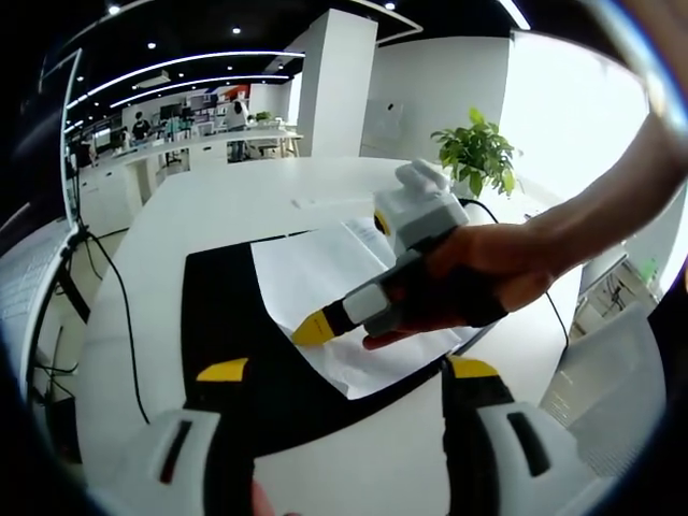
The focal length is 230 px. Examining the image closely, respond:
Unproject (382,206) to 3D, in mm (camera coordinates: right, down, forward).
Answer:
(31, -45, 195)

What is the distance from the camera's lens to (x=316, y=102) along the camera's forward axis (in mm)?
2246

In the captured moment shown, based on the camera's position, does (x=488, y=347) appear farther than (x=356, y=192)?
No

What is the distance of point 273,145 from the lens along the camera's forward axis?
3.51 metres

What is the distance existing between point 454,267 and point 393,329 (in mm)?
70

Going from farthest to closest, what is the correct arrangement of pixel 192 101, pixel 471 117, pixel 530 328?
1. pixel 192 101
2. pixel 471 117
3. pixel 530 328

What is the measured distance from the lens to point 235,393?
69 mm

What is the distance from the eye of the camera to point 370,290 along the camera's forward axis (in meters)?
0.16

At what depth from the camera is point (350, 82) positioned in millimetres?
2245

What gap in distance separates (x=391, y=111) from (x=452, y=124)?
3.296ft

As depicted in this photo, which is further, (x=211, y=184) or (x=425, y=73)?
(x=425, y=73)

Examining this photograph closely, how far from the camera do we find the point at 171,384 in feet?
0.48

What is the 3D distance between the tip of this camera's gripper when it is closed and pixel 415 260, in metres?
0.09

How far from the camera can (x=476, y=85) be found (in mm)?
1739

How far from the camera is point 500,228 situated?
140 millimetres

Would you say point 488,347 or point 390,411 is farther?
point 488,347

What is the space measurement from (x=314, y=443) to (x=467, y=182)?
3.069 ft

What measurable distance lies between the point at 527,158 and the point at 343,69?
236.0cm

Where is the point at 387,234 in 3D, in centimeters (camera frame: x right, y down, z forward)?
(3.8, -2.2, 20.8)

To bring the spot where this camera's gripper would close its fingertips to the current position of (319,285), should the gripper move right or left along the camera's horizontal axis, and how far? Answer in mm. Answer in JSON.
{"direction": "left", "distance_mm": 39}

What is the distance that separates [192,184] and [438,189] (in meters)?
0.77

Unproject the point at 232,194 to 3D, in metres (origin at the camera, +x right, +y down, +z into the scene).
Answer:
(-0.314, -0.176, 0.550)

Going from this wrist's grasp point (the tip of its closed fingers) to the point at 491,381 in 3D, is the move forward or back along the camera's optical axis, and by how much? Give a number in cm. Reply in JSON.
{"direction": "back", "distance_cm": 4.8}

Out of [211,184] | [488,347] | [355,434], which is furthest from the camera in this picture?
[211,184]

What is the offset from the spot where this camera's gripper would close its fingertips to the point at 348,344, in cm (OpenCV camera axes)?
(-0.2, 3.2, 11.0)

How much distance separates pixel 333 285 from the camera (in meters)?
0.30

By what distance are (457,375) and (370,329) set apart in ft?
0.33
